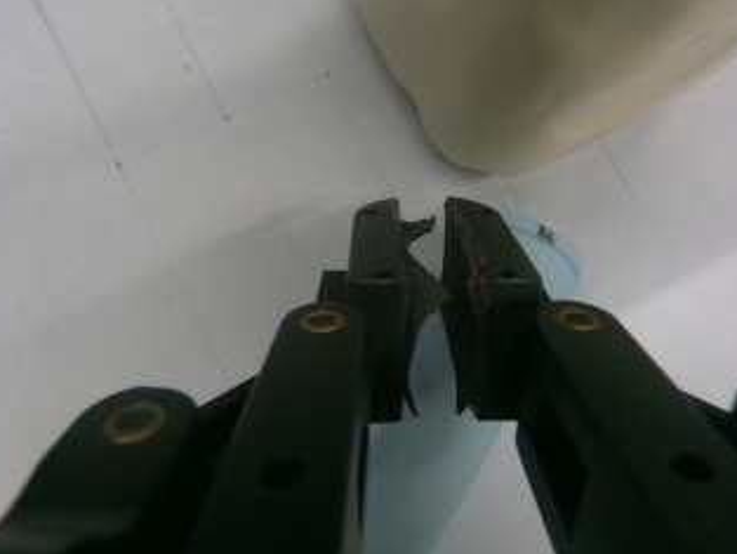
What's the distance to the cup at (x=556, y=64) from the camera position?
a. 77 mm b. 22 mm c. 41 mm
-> a
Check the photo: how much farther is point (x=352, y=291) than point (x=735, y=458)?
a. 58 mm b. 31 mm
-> b
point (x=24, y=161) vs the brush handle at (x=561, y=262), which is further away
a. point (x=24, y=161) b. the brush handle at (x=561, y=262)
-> a
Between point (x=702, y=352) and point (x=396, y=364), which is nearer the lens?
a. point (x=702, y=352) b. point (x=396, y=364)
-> b
